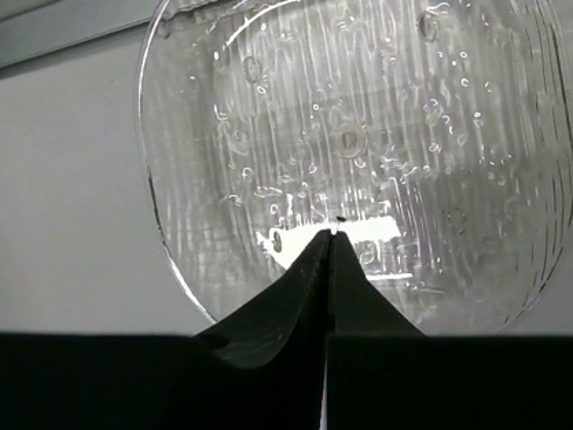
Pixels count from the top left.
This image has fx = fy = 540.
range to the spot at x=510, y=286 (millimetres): 165
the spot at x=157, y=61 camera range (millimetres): 212
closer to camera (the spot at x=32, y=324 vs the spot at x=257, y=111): spot at x=257, y=111
